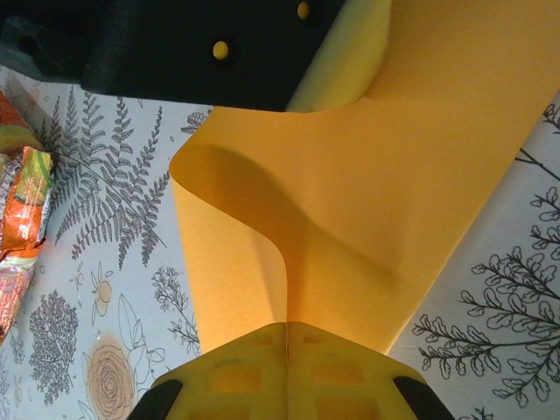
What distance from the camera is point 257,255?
0.115 m

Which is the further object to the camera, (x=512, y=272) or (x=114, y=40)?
(x=512, y=272)

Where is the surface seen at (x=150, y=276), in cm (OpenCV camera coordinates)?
(-5.8, 3.0, 15.0)

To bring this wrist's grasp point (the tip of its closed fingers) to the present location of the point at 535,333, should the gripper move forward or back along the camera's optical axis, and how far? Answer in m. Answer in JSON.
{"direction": "back", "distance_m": 0.017}

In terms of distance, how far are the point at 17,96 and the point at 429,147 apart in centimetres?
28.9

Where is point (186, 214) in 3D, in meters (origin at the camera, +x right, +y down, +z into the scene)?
(-0.038, 0.002, 0.136)

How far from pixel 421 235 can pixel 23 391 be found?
0.831 ft

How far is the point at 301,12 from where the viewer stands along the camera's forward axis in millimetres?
61

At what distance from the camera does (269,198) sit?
11.6cm

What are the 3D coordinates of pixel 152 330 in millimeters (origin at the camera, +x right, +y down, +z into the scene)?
(-56, 52, 147)

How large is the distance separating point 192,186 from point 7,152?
0.125 metres

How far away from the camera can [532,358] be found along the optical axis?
76 millimetres

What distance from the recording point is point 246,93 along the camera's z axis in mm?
64

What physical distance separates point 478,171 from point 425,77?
2.9 cm

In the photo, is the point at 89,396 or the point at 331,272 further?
the point at 89,396

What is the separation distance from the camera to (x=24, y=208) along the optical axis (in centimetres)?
17.8

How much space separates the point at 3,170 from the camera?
17.8 centimetres

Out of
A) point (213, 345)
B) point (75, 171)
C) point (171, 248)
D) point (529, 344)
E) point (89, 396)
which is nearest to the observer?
point (529, 344)

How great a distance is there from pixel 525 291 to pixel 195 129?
0.405 feet

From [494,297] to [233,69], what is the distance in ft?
0.256

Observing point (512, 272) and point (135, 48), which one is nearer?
point (135, 48)

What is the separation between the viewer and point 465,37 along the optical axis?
0.281 ft

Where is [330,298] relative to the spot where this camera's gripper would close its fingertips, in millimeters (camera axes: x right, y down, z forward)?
(13, -9, 9)

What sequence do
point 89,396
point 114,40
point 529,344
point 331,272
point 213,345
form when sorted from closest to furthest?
1. point 114,40
2. point 529,344
3. point 331,272
4. point 213,345
5. point 89,396

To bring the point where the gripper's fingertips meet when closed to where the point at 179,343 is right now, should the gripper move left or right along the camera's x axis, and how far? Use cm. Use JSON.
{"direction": "left", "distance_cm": 4.3}

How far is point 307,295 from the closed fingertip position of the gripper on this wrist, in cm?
1.7

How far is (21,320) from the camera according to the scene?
217 mm
